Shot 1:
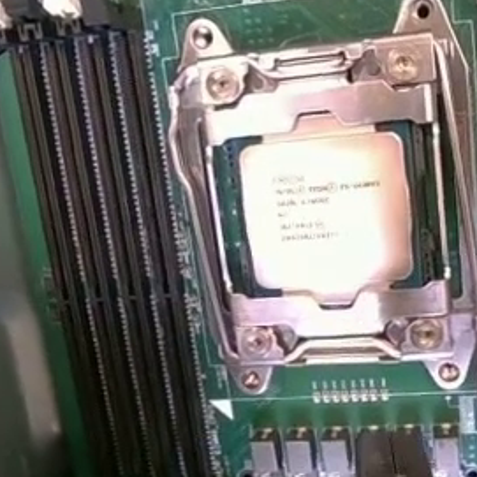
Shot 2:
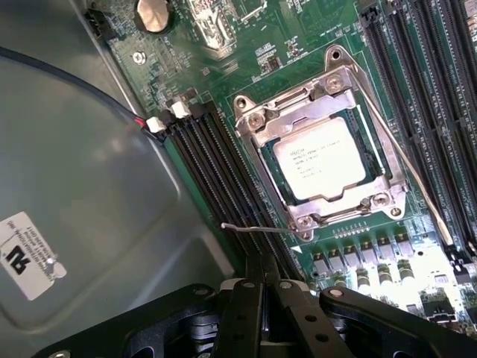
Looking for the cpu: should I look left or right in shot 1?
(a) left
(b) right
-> b
